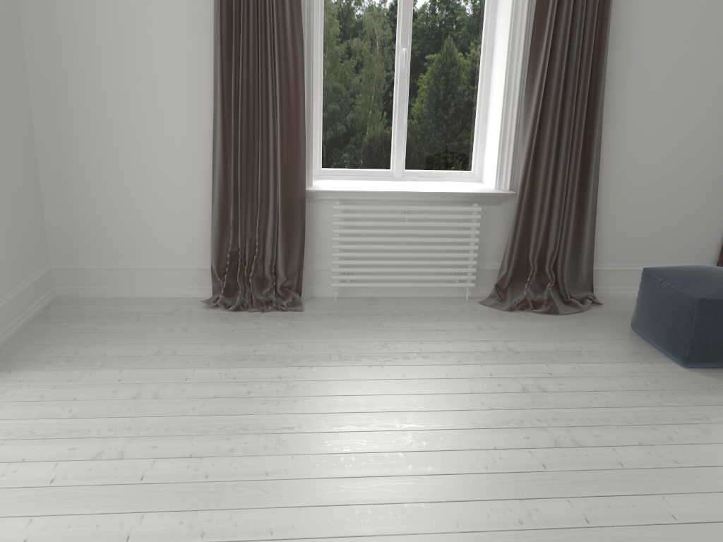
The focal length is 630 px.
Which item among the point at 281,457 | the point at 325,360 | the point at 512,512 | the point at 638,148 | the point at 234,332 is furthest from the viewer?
the point at 638,148

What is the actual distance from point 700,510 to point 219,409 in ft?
5.75

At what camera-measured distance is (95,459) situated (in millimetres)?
2176

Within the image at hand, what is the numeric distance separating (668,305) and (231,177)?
2399 millimetres

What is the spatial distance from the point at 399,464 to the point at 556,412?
782 mm

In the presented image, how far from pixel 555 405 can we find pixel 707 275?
116 centimetres

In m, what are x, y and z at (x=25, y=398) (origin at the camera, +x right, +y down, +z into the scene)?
(-1.38, 0.52, 2.57)

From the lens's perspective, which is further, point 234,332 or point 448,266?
point 448,266

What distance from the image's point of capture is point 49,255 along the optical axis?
367 centimetres

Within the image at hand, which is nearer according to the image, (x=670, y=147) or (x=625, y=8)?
(x=625, y=8)

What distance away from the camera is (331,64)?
12.6 ft

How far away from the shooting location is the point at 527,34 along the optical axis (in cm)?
355

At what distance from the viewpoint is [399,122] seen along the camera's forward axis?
13.0 ft

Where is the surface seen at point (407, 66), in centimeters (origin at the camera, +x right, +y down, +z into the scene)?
(28, -126, 386)

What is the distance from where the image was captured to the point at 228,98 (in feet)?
11.2

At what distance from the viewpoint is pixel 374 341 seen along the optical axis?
3245 millimetres

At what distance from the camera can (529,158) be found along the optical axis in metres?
3.60

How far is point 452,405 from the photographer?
103 inches

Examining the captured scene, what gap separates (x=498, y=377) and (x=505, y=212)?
1.32 m

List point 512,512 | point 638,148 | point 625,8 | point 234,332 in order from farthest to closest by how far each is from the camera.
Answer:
point 638,148, point 625,8, point 234,332, point 512,512

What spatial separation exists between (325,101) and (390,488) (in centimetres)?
257

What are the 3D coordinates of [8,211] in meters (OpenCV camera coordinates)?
(-1.78, -0.30, 3.15)
